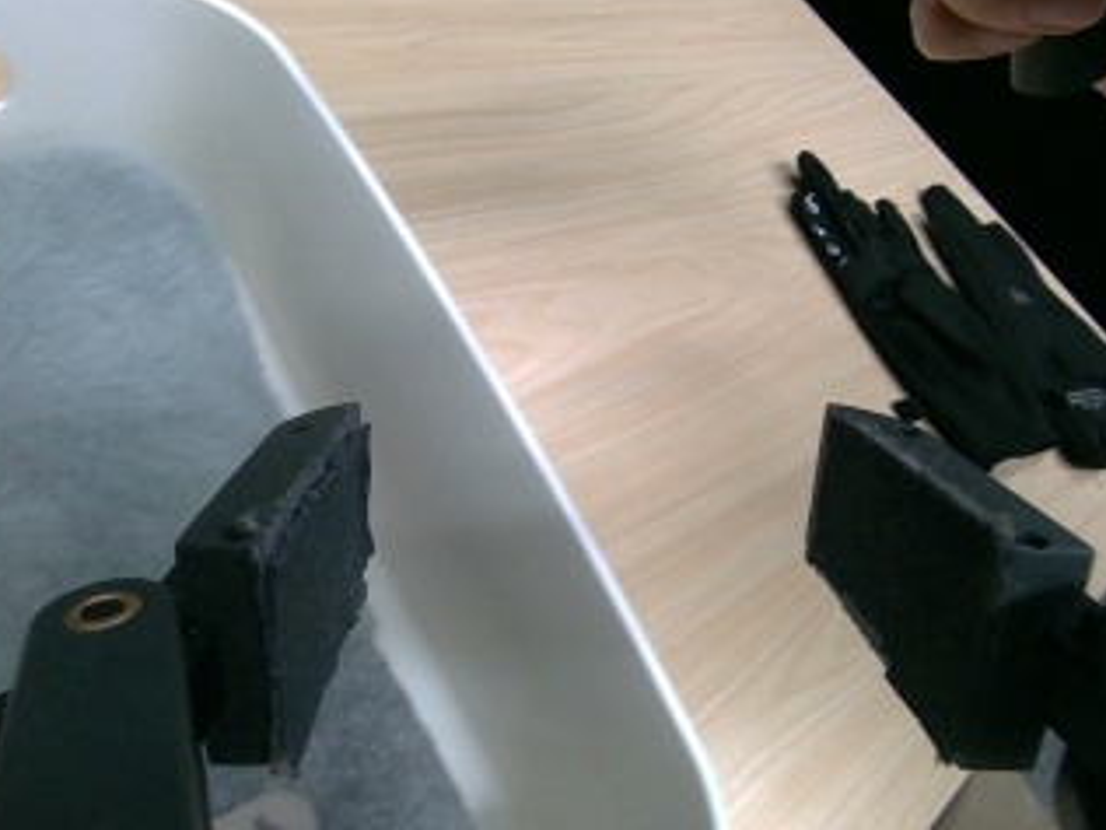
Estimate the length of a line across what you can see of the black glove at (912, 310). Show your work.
Physical size ≈ 20.8 cm
Edges: (798, 161), (1022, 453)
Apparent size = √((1022 - 798)² + (453 - 161)²) = 368 px
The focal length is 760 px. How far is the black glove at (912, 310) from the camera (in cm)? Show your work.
Distance from the camera = focal length × physical size / apparent size = 760 × 20.8 / 368 = 43.0 cm
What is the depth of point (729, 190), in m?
0.441
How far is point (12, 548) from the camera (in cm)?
20.7
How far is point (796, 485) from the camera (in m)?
0.343
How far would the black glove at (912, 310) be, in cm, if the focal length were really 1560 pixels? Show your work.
Distance from the camera = focal length × physical size / apparent size = 1560 × 20.8 / 368 = 88.2 cm
